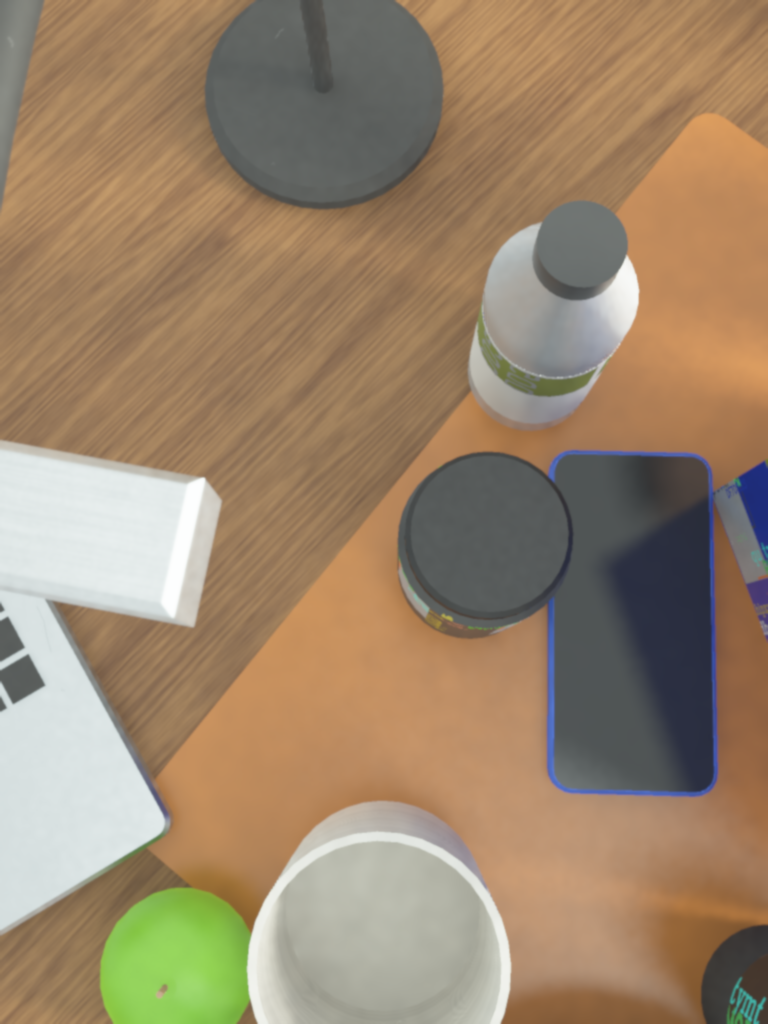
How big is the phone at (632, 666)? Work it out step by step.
Actual size ≈ 15.0 cm
Edges: (632, 451), (632, 794)
Size in the image = 794 − 451 = 343 px
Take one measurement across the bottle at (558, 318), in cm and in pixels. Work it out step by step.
Actual size ≈ 5.4 cm
Edges: (488, 273), (612, 353)
Size in the image = √((612 − 488)² + (353 − 273)²) = 148 px
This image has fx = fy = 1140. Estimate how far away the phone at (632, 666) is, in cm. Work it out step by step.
Depth = focal length × actual size ÷ size in the image = 1140 × 15.0 ÷ 343 = 49.9 cm
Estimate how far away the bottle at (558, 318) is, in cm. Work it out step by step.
Depth = focal length × actual size ÷ size in the image = 1140 × 5.4 ÷ 148 = 41.6 cm
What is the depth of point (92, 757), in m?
0.489
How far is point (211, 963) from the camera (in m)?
0.437
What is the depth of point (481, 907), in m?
0.473
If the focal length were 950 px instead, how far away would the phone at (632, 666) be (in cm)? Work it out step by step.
Depth = focal length × actual size ÷ size in the image = 950 × 15.0 ÷ 343 = 41.5 cm
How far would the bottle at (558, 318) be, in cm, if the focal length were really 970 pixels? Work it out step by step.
Depth = focal length × actual size ÷ size in the image = 970 × 5.4 ÷ 148 = 35.4 cm
